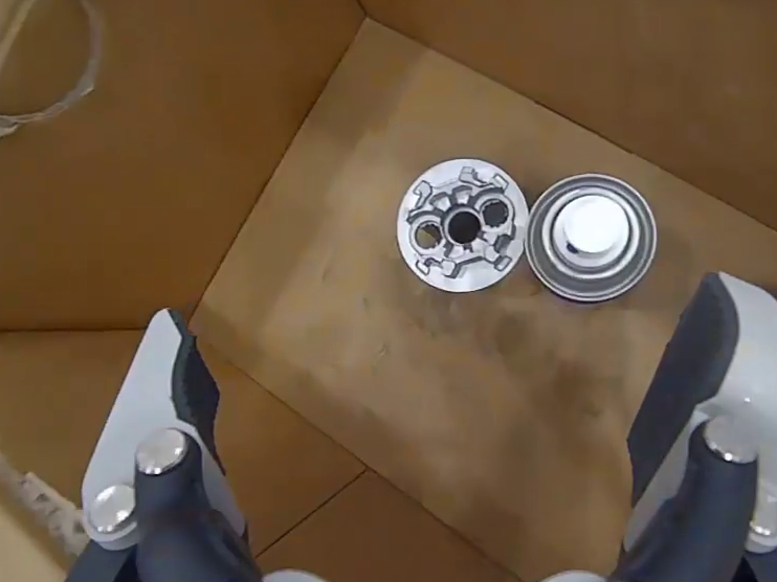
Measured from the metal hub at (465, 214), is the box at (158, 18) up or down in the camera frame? Up.
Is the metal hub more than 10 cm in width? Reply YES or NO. NO.
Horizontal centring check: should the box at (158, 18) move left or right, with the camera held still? Right.
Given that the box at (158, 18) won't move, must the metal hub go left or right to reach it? Left.
